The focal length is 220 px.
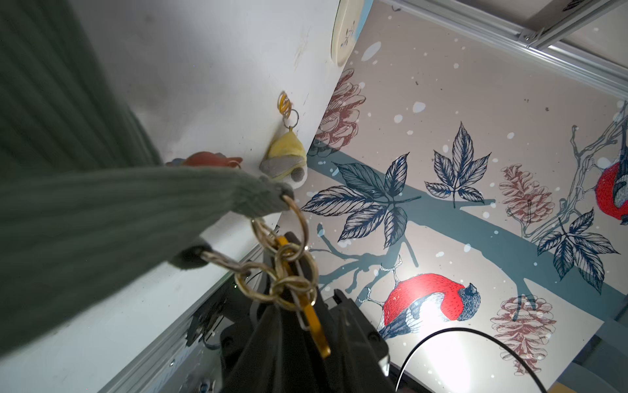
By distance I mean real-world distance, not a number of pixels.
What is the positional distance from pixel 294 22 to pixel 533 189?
746mm

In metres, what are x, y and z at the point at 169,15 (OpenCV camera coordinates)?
(-0.073, -0.086, 0.115)

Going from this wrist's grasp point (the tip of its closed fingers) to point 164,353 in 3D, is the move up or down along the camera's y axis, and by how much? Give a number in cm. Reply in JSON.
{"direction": "down", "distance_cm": 16.2}

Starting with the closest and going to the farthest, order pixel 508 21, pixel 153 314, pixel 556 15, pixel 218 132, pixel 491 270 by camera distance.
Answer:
pixel 218 132
pixel 153 314
pixel 556 15
pixel 508 21
pixel 491 270

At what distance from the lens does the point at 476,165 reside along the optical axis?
62.3 cm

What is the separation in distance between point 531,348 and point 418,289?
35.3cm

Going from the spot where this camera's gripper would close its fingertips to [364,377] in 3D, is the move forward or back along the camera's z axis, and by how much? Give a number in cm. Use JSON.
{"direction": "back", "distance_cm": 3.4}

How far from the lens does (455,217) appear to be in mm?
650

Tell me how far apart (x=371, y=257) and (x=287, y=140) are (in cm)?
51.9

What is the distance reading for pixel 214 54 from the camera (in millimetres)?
155

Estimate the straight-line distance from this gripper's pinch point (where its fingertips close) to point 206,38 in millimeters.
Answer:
166

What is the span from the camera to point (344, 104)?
2.199 ft

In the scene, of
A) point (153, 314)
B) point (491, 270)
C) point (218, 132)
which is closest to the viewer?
point (218, 132)

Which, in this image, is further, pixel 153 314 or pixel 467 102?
pixel 467 102

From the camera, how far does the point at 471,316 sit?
26.60 inches

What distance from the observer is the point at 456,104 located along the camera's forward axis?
0.615m

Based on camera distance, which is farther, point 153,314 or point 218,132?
point 153,314

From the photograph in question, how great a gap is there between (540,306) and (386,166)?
580 millimetres

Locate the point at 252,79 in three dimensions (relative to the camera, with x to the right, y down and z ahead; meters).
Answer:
(-0.055, -0.102, 0.214)

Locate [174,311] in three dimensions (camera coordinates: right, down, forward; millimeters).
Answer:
(-173, 143, 282)

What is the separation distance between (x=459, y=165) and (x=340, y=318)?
693 millimetres

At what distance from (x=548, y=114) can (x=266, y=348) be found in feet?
2.788

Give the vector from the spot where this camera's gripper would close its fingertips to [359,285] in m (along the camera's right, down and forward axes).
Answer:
(0.162, 0.239, 0.636)

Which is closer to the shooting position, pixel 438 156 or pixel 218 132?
pixel 218 132

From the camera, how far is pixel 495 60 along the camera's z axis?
0.586 meters

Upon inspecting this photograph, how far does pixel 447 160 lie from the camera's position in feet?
2.086

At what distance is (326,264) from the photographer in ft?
2.441
